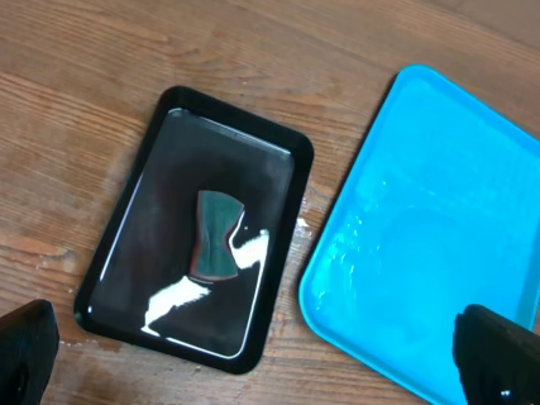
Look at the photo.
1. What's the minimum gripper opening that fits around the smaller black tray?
About 19.3 cm
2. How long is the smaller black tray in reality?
About 27.2 cm
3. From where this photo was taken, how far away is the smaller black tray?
About 48.6 cm
